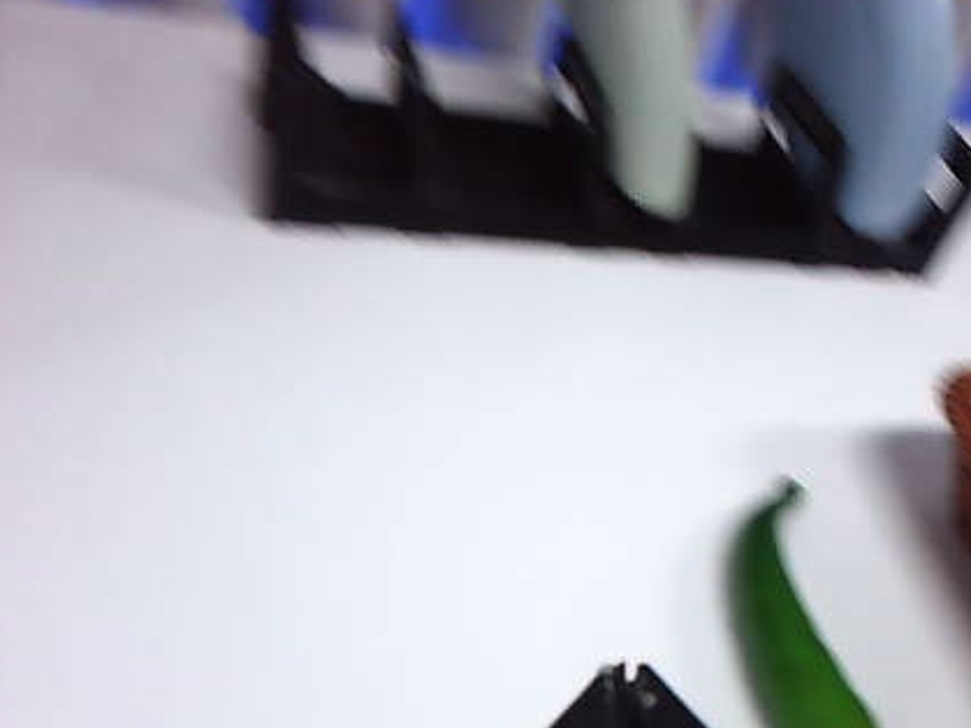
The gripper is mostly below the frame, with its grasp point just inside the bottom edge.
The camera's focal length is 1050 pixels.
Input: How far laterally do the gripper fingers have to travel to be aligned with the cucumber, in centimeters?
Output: right by 6.3 centimetres
